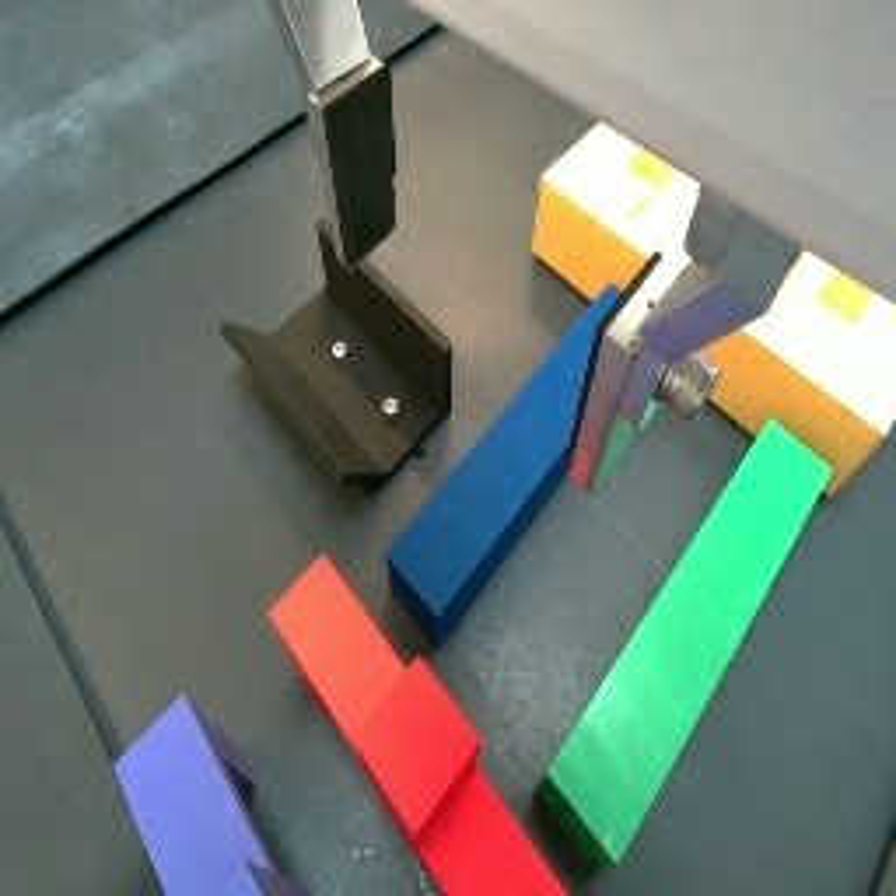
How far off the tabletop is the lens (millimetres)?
286
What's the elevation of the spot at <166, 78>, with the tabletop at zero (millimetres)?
49
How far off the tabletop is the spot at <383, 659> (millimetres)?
67
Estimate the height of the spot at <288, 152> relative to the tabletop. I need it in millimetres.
0
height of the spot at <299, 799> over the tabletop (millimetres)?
0
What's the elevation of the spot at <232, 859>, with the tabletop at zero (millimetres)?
68
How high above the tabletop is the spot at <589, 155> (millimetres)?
54
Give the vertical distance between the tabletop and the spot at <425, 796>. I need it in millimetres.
99
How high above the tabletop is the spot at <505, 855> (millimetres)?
67
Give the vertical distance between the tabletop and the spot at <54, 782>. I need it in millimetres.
22
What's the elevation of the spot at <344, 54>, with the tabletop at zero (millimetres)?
210
